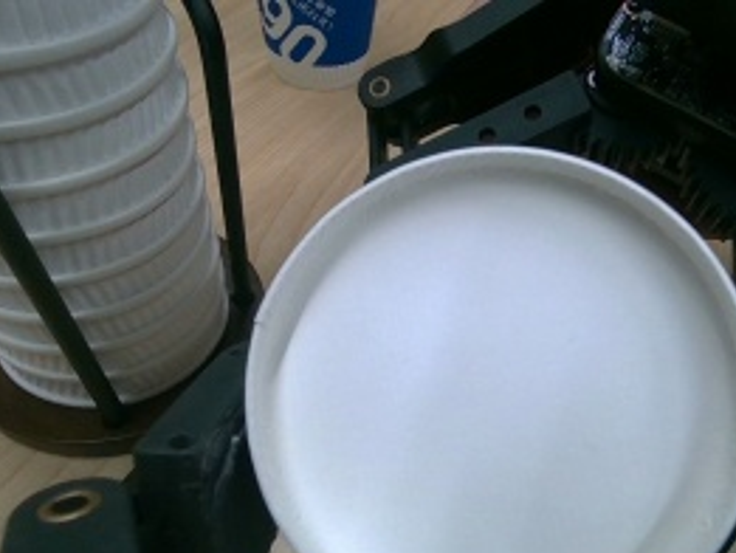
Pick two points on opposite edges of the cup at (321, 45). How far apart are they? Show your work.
True span ≈ 5.5 cm
Edge pixels: (269, 45), (368, 45)
Apparent span = 368 - 269 = 99 px
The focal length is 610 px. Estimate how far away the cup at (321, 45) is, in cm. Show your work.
Depth = focal length × true span / apparent span = 610 × 5.5 / 99 = 33.9 cm
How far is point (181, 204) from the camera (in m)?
0.172
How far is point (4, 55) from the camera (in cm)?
11.4
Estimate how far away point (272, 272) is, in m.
0.267
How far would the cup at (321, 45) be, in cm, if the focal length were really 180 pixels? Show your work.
Depth = focal length × true span / apparent span = 180 × 5.5 / 99 = 10.0 cm
